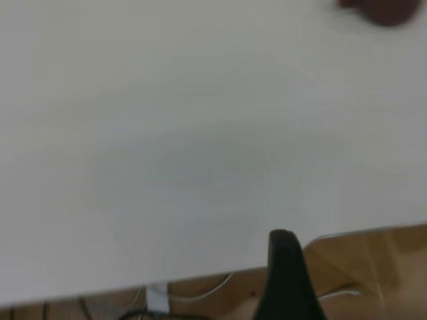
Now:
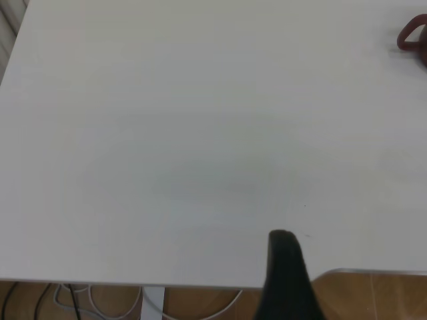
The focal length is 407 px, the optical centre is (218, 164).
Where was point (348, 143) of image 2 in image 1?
[309, 111]
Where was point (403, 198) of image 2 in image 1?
[370, 155]
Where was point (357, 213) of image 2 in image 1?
[329, 178]
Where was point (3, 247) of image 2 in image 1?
out of view
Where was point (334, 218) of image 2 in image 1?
[308, 187]
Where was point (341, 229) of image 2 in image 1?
[316, 196]
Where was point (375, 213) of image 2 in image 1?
[346, 174]
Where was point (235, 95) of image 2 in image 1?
[192, 84]
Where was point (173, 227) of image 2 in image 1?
[158, 228]
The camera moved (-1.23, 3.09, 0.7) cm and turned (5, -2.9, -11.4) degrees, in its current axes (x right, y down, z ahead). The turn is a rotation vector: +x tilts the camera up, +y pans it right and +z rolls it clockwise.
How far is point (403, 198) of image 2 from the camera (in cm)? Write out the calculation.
Same point in image 1: (370, 155)
Lens distortion: small
Without the rotation = (370, 155) rotated by (-5, 2.9, 11.4) degrees = (390, 224)
Shift in y = 224 - 198 = 26 px
Pixels from centre = 224 - 164 = 60 px
Depth = (focal length * move down - pixels from centre * move ahead) / shift = (407 * 3.09 - 60 * 0.7) / 26 = (1257.63 - 42) / 26 = 1215.63 / 26 = 46.8 cm
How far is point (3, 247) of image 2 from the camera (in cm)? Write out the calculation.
Same point in image 1: out of view, so can't triangulate
Depth ~ 45.4 cm
